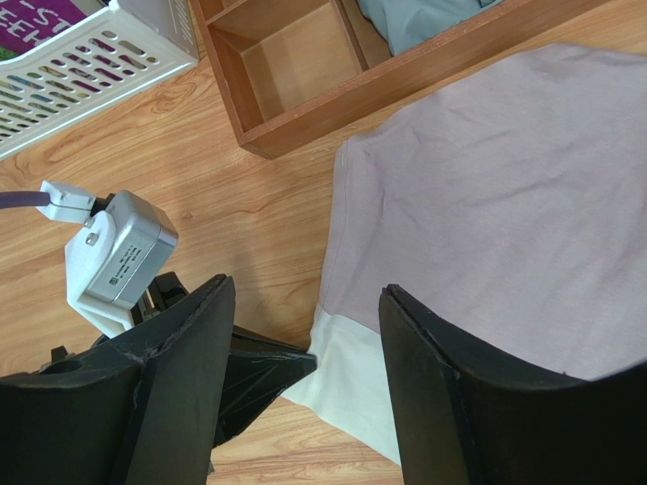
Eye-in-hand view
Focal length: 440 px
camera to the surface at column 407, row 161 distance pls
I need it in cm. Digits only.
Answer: 28.7
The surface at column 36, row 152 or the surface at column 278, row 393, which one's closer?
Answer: surface at column 278, row 393
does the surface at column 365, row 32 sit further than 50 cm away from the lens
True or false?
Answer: False
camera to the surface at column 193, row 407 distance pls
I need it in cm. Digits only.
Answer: 10.0
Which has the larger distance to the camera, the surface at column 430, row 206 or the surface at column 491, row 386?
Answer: surface at column 430, row 206
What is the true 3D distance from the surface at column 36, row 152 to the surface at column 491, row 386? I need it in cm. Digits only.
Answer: 46.4
